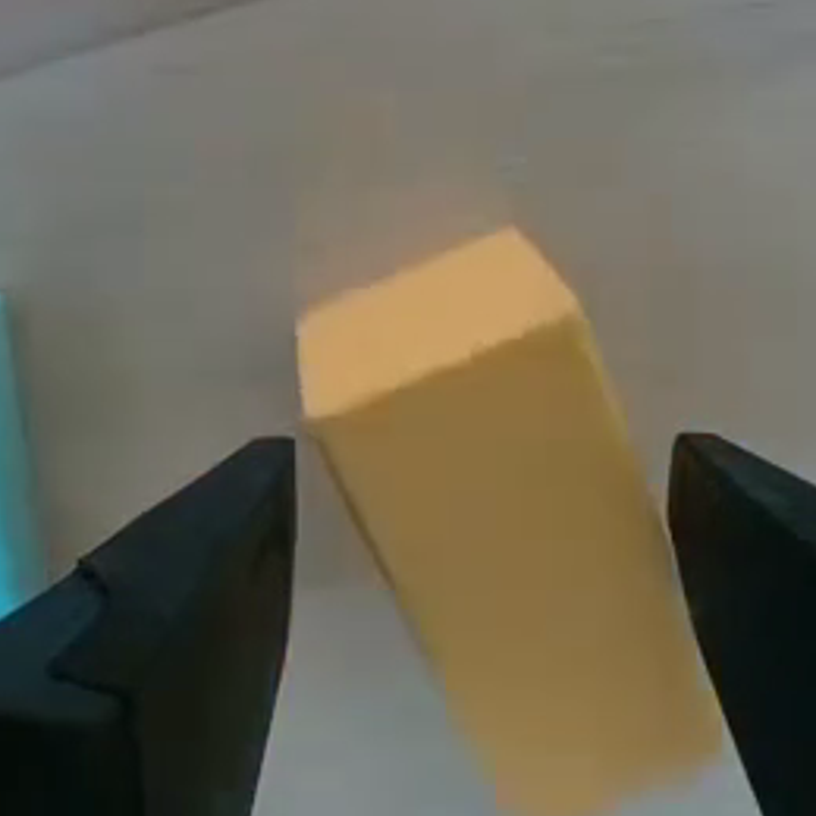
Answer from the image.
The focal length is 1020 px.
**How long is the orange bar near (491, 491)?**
about 6.5 cm

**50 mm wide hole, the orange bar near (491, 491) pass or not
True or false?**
true

